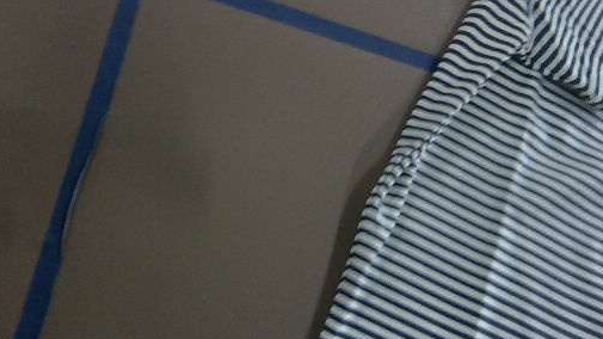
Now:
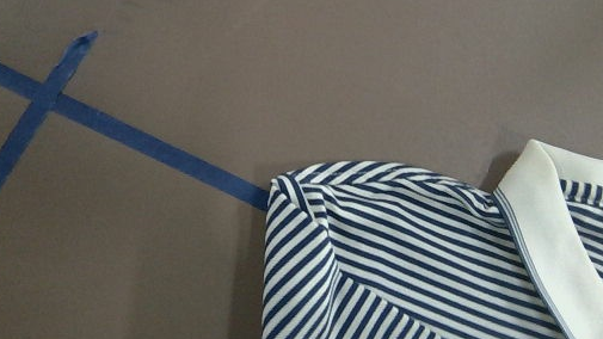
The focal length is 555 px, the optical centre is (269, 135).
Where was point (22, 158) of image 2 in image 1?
[133, 30]
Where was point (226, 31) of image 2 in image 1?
out of view
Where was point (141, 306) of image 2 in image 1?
[277, 149]
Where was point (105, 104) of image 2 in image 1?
out of view
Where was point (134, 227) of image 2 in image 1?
[253, 80]
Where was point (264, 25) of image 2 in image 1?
out of view
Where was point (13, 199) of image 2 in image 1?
[137, 71]
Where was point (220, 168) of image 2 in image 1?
[317, 16]
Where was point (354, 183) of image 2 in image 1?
moved
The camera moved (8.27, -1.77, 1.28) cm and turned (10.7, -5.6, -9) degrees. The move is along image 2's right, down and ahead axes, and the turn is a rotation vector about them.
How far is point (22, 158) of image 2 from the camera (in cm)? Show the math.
Same point in image 1: (133, 30)
Lens distortion: small
Without the rotation = (133, 30) rotated by (-10.7, 5.6, 9) degrees = (201, 120)
Shift in x = 201 − 22 = 179 px
Pixels from centre = 201 − 269 = -68 px
Depth = (focal length × move right − pixels from centre × move ahead) ÷ shift = (555 × 8.27 − (-68) × 1.28) ÷ 179 = (4589.85 − (-87.04)) ÷ 179 = 4676.89 ÷ 179 = 26.1 cm
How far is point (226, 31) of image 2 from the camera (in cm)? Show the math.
Same point in image 1: out of view, so can't triangulate
Estimated depth ≈ 30.2 cm
